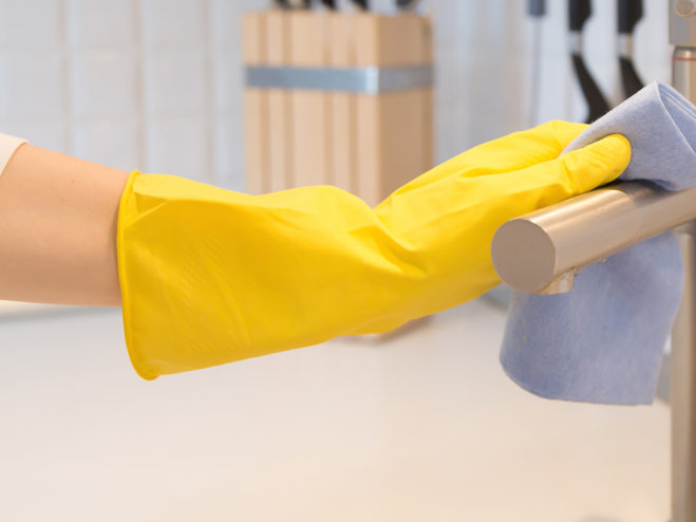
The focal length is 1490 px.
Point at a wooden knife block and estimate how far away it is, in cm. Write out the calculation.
Pixel: (336, 101)
Edge pixels: (245, 86), (432, 116)
Apparent size = √((432 − 245)² + (116 − 86)²) = 189 px
Real size ≈ 15.4 cm
Depth = focal length × real size ÷ apparent size = 1490 × 15.4 ÷ 189 = 121.4 cm
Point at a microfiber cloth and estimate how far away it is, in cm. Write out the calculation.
Pixel: (629, 280)
Edge pixels: (565, 398), (692, 105)
Apparent size = √((692 − 565)² + (398 − 105)²) = 319 px
Real size ≈ 15.7 cm
Depth = focal length × real size ÷ apparent size = 1490 × 15.7 ÷ 319 = 73.3 cm
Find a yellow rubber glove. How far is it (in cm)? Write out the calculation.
Pixel: (328, 252)
Edge pixels: (126, 303), (627, 161)
Apparent size = √((627 − 126)² + (303 − 161)²) = 521 px
Real size ≈ 23.3 cm
Depth = focal length × real size ÷ apparent size = 1490 × 23.3 ÷ 521 = 66.6 cm
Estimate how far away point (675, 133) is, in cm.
68.3
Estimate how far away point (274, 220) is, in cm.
66.4
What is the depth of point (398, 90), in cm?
121.4
